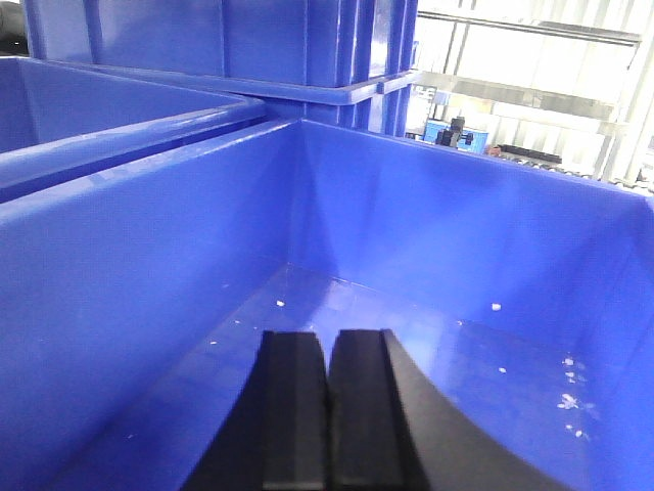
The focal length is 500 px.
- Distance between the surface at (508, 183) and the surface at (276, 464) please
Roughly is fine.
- 17 in
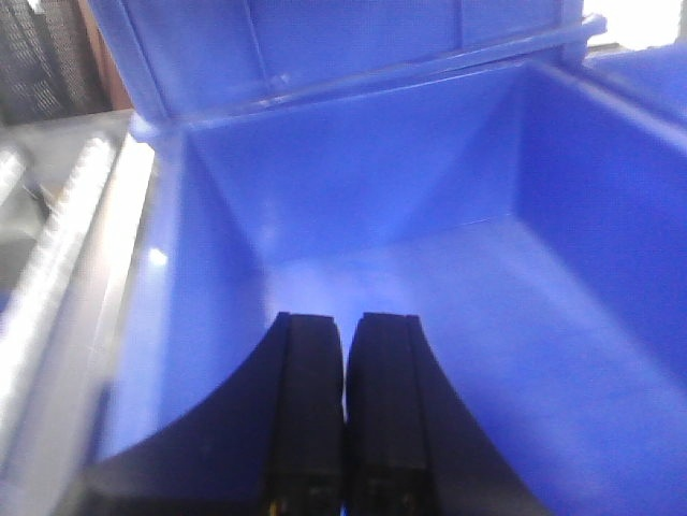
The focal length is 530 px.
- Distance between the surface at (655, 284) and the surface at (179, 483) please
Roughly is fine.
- 16 in
